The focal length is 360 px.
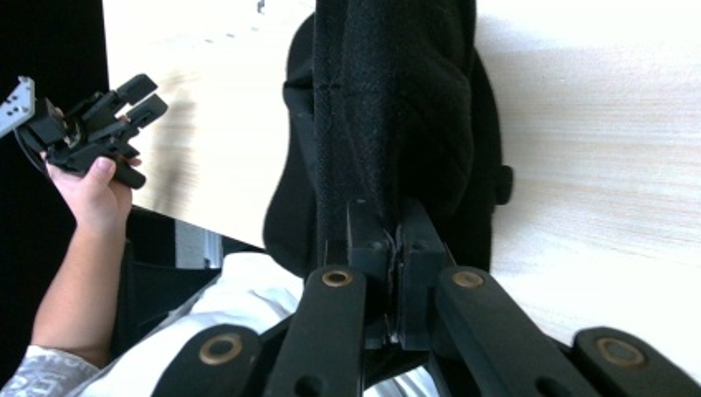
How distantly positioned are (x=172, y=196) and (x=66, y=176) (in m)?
0.139

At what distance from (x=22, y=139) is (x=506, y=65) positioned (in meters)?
0.462

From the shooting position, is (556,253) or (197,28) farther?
(197,28)

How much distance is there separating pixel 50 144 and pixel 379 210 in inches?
17.32

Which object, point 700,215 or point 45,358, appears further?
point 45,358

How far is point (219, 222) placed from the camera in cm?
45.7

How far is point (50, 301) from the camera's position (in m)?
0.446

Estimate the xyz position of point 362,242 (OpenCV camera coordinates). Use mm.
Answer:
(3, 10, 81)

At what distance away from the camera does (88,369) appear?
444 mm

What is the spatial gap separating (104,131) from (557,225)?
45.1cm

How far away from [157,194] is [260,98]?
0.274 m

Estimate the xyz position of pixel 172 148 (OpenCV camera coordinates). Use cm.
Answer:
(-24.8, -7.0, 50.1)

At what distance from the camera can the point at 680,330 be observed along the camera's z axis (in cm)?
20.2

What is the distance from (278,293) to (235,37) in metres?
0.301

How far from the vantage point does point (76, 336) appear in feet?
1.486

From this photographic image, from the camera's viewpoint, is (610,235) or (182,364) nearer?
(182,364)

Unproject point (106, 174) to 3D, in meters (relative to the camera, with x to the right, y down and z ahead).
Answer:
(-0.270, -0.026, 0.397)

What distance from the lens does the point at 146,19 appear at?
49.9cm

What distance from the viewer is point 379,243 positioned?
0.266ft

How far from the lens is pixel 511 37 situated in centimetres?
23.2

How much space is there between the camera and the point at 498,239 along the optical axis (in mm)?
255

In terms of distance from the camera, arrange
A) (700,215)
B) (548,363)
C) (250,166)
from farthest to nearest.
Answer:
(250,166)
(700,215)
(548,363)

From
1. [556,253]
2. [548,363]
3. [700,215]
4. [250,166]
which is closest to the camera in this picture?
[548,363]
